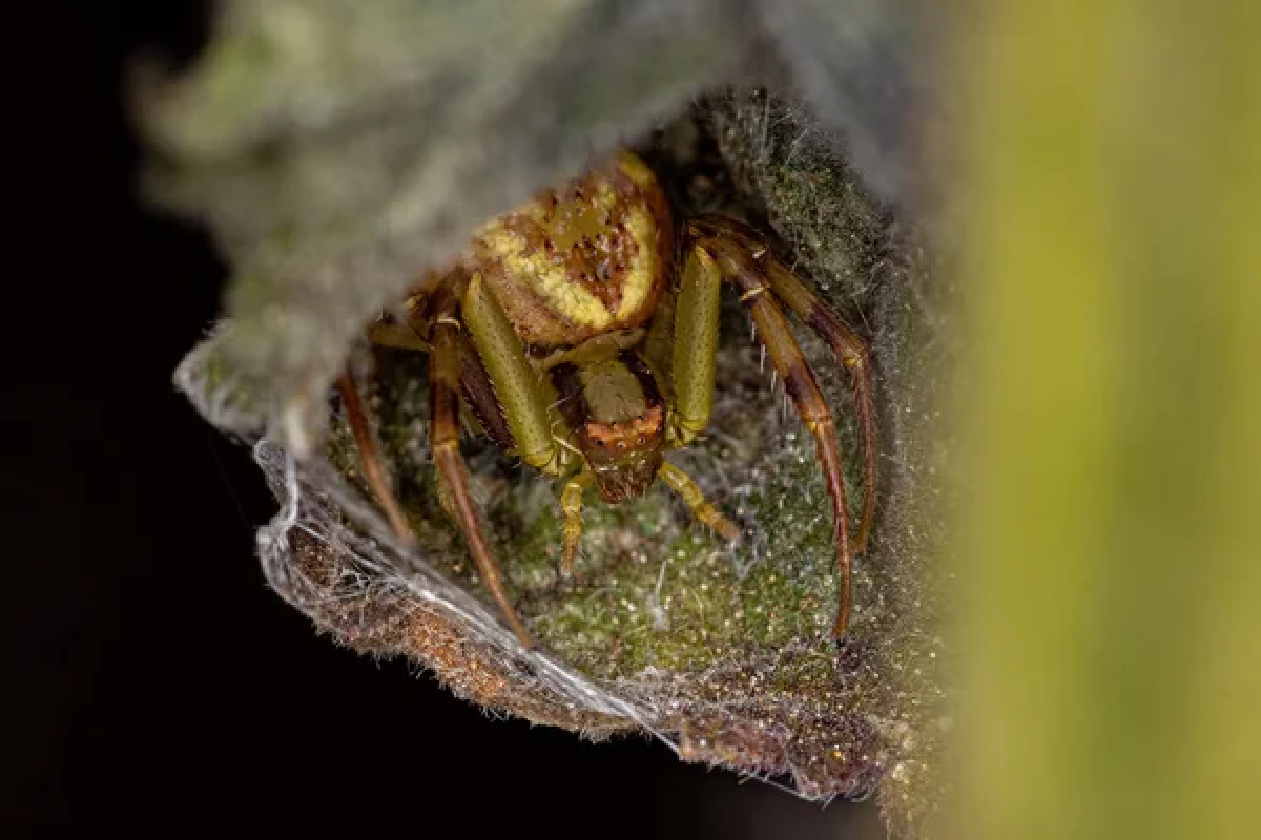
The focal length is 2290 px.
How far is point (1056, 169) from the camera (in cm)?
3.4
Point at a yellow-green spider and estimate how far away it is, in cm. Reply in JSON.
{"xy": [608, 358], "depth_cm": 5.9}
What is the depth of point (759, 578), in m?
0.056
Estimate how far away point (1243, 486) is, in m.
0.033
